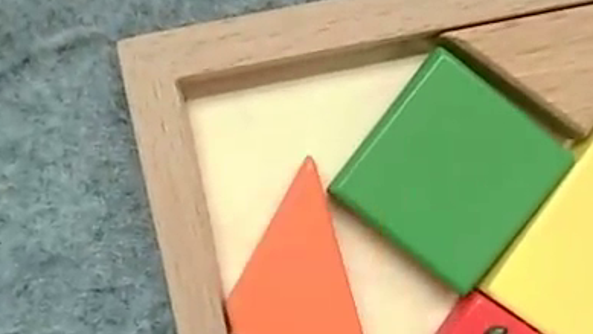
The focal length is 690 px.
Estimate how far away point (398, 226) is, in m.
0.14
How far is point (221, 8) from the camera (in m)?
0.14
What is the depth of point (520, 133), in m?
0.14
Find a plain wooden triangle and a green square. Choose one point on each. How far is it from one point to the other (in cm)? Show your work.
Plain wooden triangle: at (572, 58), depth ≈ 13.5 cm
Green square: at (450, 176), depth ≈ 13.6 cm
Difference in the image plane ≈ 3.3 cm
Depth difference = 13.6 − 13.5 = 0.1 cm
Total distance = √(difference in the image plane² + depth difference²) = √(3.3² + 0.1²) = 3.3 cm
